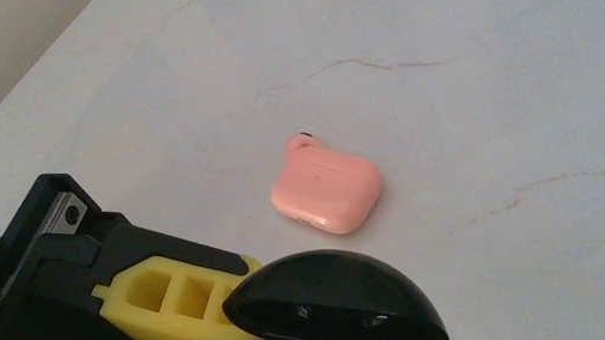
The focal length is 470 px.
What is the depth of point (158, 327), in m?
0.113
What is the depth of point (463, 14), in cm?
29.6
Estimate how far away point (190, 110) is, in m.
0.376
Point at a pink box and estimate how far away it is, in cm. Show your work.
Pixel: (328, 189)
Edges: (311, 225), (340, 152)
Size in pixels = √((340 - 311)² + (225 - 152)²) = 79 px
Physical size ≈ 4.3 cm
Depth = focal length × physical size / size in pixels = 470 × 4.3 / 79 = 25.6 cm
